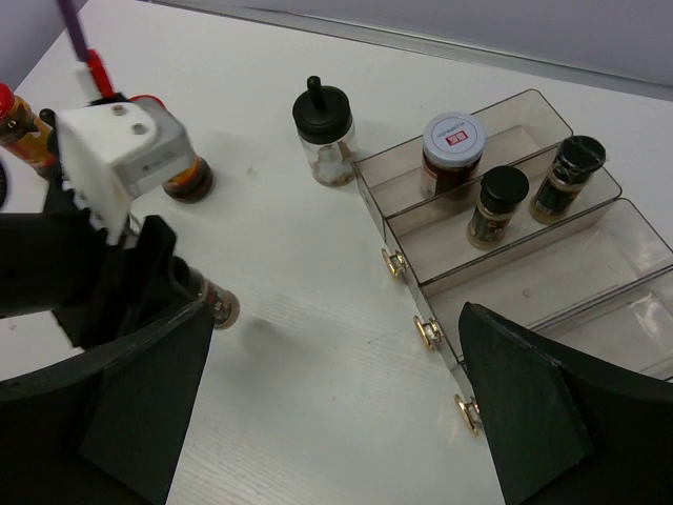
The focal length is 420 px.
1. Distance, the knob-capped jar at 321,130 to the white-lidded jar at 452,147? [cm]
13.4
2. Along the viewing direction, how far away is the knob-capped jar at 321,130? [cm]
43.0
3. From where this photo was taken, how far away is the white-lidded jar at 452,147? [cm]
40.5
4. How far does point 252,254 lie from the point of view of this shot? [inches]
19.7
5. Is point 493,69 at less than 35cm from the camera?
nope
